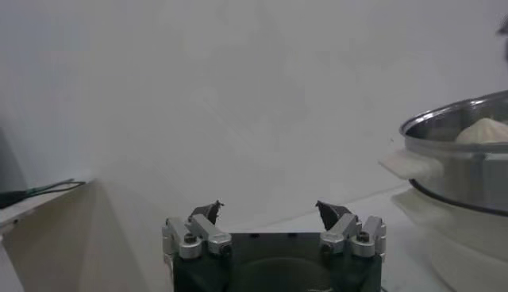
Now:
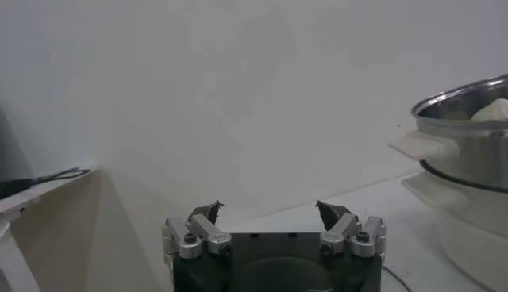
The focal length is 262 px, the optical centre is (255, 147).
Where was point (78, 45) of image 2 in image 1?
[76, 58]
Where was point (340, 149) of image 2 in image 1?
[333, 162]
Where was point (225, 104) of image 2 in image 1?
[220, 117]
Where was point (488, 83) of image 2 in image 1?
[472, 102]
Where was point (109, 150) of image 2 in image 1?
[104, 161]
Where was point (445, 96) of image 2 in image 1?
[432, 114]
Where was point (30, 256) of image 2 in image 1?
[21, 268]
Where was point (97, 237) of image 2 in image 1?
[90, 249]
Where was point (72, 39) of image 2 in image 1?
[70, 52]
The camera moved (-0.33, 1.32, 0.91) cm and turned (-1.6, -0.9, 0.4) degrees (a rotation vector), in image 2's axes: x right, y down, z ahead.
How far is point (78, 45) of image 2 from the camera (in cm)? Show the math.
In image 1: (76, 58)
Lens distortion: small
With the camera's turn undone = (76, 58) rotated by (1.6, 0.9, -0.4) degrees = (80, 52)
Parallax in y = 52 - 45 = 7 px, too small to triangulate
Depth by eye ~ 58.3 cm
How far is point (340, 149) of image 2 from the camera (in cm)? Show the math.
In image 1: (333, 162)
Lens distortion: small
With the camera's turn undone = (333, 162) rotated by (1.6, 0.9, -0.4) degrees = (337, 154)
Parallax in y = 154 - 149 = 5 px, too small to triangulate
Depth by eye ~ 66.2 cm
